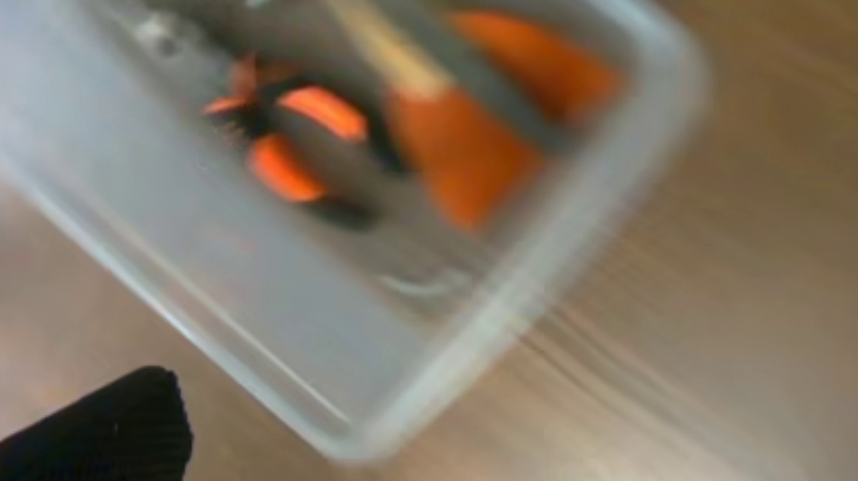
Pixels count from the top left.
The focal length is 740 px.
- Right or left: which way to slide the gripper toward the container at (x=355, y=324)?
= left
- how far do the fingers have to go forward to get to the container at (x=355, y=324)
Report lengths in metres.
= 0.208
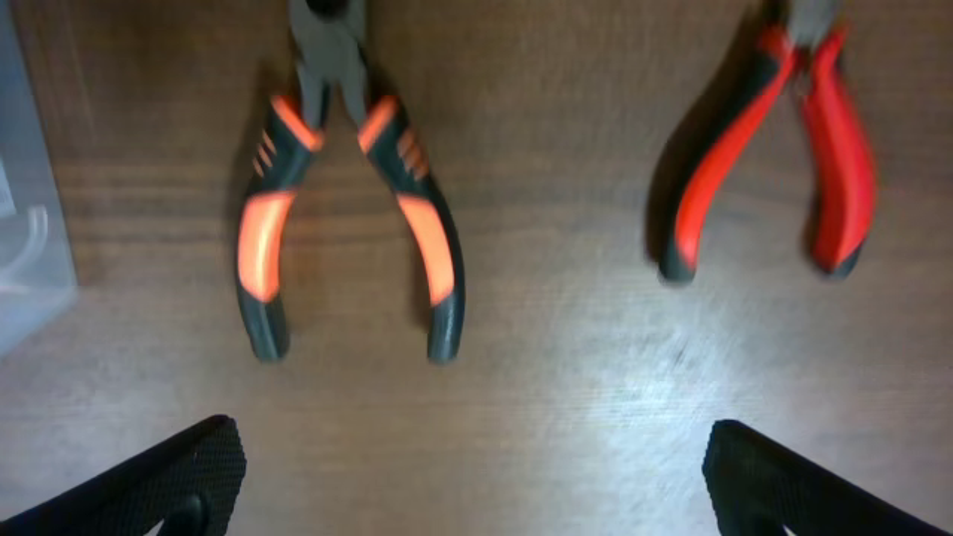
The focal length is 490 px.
- Right or left: which way to slide the gripper toward the red-handled pliers at (x=801, y=43)?
= right
- how far do the fingers have to go forward to get to the red-handled pliers at (x=801, y=43)
Report lengths in metres.
= 0.086
